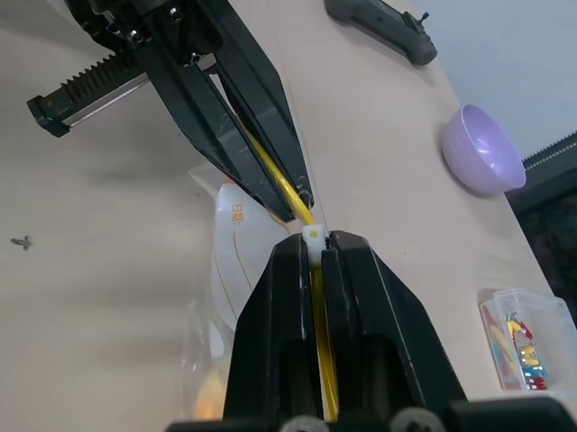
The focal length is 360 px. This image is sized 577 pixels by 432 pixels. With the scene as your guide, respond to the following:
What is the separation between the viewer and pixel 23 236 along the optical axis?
0.175m

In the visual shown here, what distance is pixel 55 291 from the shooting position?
173 millimetres

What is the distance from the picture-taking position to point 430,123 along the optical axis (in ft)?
1.680

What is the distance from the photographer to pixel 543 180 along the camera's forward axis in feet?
2.051

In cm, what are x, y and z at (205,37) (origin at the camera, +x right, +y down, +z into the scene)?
(-2.5, -5.6, 11.2)

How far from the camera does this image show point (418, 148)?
1.501 ft

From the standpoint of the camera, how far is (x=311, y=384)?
6.3 cm

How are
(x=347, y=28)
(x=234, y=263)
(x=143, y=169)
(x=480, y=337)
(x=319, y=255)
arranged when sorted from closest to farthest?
(x=319, y=255), (x=234, y=263), (x=143, y=169), (x=480, y=337), (x=347, y=28)

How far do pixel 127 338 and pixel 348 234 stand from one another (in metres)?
0.145

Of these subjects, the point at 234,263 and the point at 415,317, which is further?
the point at 234,263

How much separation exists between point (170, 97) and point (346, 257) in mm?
77

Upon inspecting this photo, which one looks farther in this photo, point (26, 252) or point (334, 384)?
point (26, 252)

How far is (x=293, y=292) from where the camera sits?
0.226 ft

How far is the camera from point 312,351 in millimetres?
64

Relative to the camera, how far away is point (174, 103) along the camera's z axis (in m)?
0.113

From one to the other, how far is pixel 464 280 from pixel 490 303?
0.033 meters

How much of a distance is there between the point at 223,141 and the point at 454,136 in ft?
1.334

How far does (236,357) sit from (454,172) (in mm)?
449

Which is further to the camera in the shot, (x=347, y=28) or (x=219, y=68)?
(x=347, y=28)

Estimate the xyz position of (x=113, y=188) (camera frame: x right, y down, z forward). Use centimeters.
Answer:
(-10.1, -1.6, 20.9)

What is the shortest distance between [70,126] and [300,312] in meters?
0.121

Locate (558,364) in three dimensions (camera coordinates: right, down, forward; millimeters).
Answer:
(299, 163, 388)

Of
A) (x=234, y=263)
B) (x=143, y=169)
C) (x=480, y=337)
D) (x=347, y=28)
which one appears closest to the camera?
(x=234, y=263)
